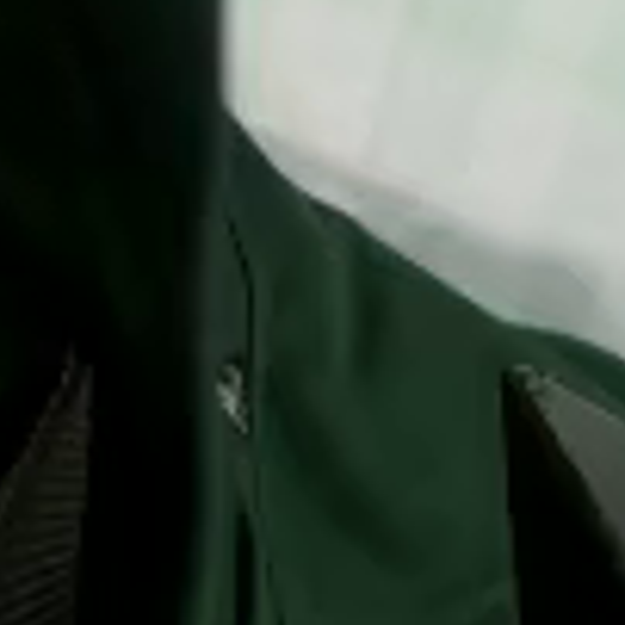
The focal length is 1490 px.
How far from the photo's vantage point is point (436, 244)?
1.147ft

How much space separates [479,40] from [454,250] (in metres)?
0.051

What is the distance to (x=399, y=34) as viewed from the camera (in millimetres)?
314

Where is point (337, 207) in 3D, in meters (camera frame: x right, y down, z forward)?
(0.005, -0.023, 0.320)

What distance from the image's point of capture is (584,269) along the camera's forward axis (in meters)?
0.402

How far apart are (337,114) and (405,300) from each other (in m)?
0.052

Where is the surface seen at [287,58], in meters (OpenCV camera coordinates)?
(-0.005, -0.050, 0.292)

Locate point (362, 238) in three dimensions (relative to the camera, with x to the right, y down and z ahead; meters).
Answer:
(0.011, -0.016, 0.325)

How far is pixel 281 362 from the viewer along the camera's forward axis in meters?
0.317

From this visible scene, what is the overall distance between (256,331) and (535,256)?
0.104 metres

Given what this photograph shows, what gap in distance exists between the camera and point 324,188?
0.315m

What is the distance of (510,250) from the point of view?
1.223ft

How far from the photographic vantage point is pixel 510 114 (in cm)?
35.5

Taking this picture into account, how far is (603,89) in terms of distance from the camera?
1.250ft

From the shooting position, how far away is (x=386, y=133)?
0.321m
